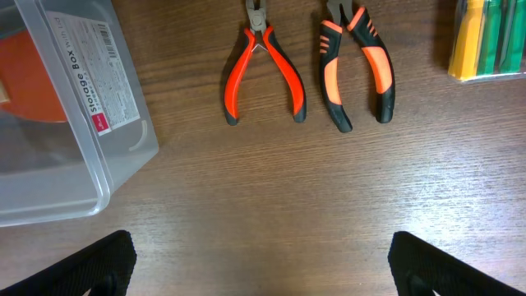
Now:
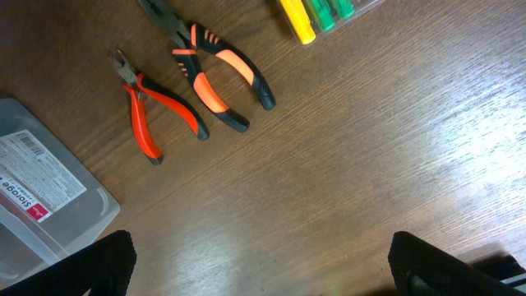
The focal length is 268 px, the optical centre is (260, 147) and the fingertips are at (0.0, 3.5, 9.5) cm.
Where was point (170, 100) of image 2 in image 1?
[288, 67]
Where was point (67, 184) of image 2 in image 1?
[127, 104]
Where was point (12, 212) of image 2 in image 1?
[83, 113]
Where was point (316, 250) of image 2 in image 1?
[335, 268]
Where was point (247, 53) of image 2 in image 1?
[391, 59]
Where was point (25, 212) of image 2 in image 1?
[90, 118]
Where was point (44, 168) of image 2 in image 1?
[113, 75]
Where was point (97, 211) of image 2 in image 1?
[130, 144]
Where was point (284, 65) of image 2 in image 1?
[415, 88]
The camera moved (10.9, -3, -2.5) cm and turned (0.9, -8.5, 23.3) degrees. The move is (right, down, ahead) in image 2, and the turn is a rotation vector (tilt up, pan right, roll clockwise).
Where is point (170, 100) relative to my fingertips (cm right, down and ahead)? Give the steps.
In image 1: (288, 67)
Lens distortion: small
Corrected for the turn = (288, 67) rotated by (-0.9, 8.5, -23.3) degrees = (294, 57)
Shift in x = 294 − 170 = 124 px
Pixels from centre = 294 − 260 = 34 px
Depth = (focal length × move right − pixels from centre × move ahead) ÷ shift = (268 × 10.9 − 34 × (-2.5)) ÷ 124 = (2921.2 − (-85)) ÷ 124 = 3006.2 ÷ 124 = 24.2 cm
Right of the camera = (x − centre x) × depth ÷ focal length = (170 − 260) × 24.2 ÷ 268 = -8.1 cm
Down from the camera = (y − centre y) × depth ÷ focal length = (100 − 147) × 24.2 ÷ 268 = -4.2 cm
Offset = (right, down, depth) − fingertips = (-8.1, -4.2, 24.2) − (0.0, 3.5, 9.5) = (-8.1, -7.7, 14.7) cm
If I closed now, would that point be between the fingertips? no
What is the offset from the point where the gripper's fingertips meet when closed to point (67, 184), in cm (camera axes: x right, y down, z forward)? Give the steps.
In image 1: (127, 104)
Lens distortion: small
Corrected for the turn = (127, 104) rotated by (-0.9, 8.5, -23.3) degrees = (168, 156)
Shift in x = 168 − 67 = 101 px
Pixels from centre = 168 − 260 = -92 px
Depth = (focal length × move right − pixels from centre × move ahead) ÷ shift = (268 × 10.9 − (-92) × (-2.5)) ÷ 101 = (2921.2 − 230) ÷ 101 = 2691.2 ÷ 101 = 26.6 cm
Right of the camera ≈ -19.4 cm
Down from the camera ≈ 3.8 cm
Offset = (right, down, depth) − fingertips = (-19.4, 3.8, 26.6) − (0.0, 3.5, 9.5) = (-19.4, 0.3, 17.1) cm
If I closed now, would that point be between the fingertips? no
